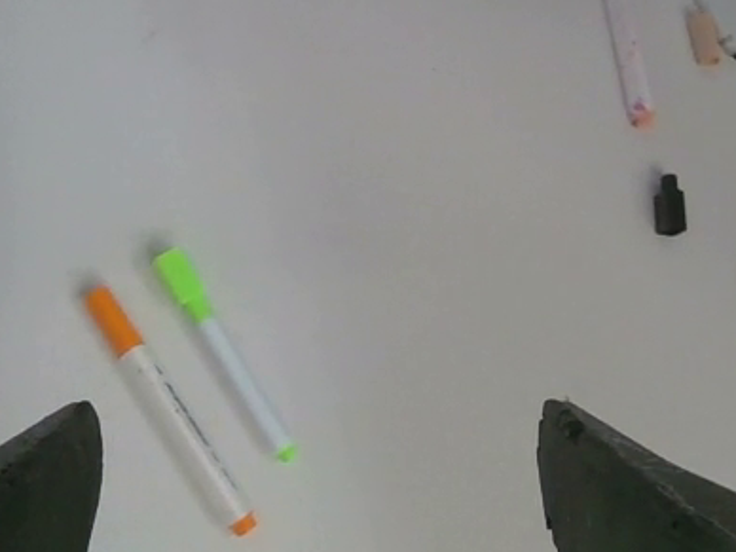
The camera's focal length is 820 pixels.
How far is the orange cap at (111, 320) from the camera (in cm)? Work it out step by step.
True size ~ 3.1 cm
Edge pixels: (91, 289), (129, 348)
Apparent size = sqrt((129 - 91)**2 + (348 - 289)**2) = 70 px
Distance = focal length * true size / apparent size = 820 * 3.1 / 70 = 36.3 cm
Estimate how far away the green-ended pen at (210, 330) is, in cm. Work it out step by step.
True size ~ 10.7 cm
Edge pixels: (165, 250), (284, 462)
Apparent size = sqrt((284 - 165)**2 + (462 - 250)**2) = 243 px
Distance = focal length * true size / apparent size = 820 * 10.7 / 243 = 36.1 cm
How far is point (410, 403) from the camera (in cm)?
38.6
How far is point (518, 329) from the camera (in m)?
0.411
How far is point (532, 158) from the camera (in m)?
0.438
